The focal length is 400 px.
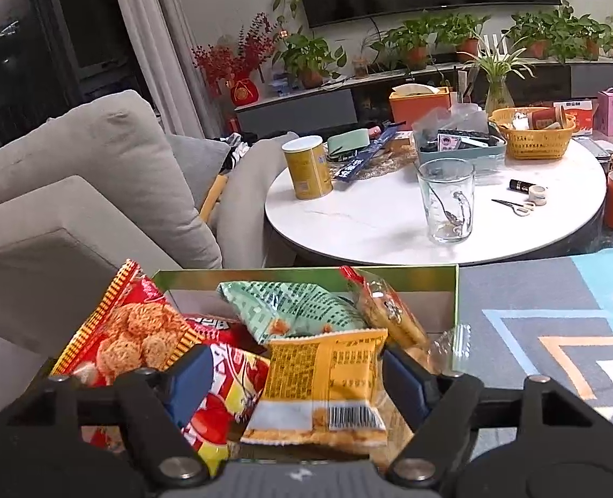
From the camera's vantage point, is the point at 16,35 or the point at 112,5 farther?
the point at 112,5

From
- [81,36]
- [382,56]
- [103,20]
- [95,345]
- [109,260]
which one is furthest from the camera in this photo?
[382,56]

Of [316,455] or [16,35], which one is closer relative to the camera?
[316,455]

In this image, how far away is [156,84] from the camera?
6.239ft

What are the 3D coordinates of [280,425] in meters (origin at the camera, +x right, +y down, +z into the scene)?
(-0.012, 0.081, 0.171)

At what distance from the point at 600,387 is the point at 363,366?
0.592 ft

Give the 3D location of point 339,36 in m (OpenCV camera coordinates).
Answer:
(0.194, -1.204, 2.028)

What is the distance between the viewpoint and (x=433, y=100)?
98.3cm

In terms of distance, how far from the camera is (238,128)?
221.8cm

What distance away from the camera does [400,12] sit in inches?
74.34

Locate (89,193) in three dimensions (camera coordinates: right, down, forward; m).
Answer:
(-0.237, -0.062, 0.388)

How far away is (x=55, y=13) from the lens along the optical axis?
1.259 m

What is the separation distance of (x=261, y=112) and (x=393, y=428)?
7.116ft

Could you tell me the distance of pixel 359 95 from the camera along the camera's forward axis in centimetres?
204.2

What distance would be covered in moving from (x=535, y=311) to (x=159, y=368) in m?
0.280

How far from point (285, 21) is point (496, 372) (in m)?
2.245

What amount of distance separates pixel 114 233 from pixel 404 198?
502 mm

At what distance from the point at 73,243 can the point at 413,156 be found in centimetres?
71.0

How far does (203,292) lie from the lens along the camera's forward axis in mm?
351

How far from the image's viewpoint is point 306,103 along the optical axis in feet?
6.844

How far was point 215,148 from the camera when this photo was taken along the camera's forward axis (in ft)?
2.273

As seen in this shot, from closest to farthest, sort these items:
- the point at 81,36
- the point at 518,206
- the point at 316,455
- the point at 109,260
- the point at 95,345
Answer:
the point at 316,455 < the point at 95,345 < the point at 109,260 < the point at 518,206 < the point at 81,36

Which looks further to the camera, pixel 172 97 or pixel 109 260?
pixel 172 97
